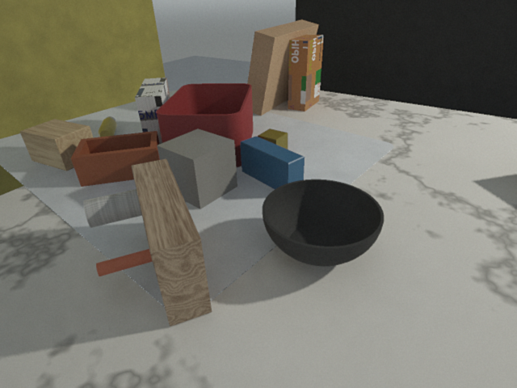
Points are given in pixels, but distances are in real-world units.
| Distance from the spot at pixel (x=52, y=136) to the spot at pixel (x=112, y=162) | 0.086 m |
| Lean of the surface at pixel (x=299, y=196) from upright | 21° |
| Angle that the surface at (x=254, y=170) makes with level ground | 90° |
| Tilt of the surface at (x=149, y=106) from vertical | 0° |
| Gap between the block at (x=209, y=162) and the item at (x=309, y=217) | 0.070 m |
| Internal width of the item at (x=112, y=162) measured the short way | 0.039 m |
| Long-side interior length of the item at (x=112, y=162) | 0.071 m |
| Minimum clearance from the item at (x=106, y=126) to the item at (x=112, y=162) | 0.069 m |
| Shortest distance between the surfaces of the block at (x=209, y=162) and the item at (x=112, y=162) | 0.031 m |
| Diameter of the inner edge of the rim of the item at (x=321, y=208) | 0.084 m |
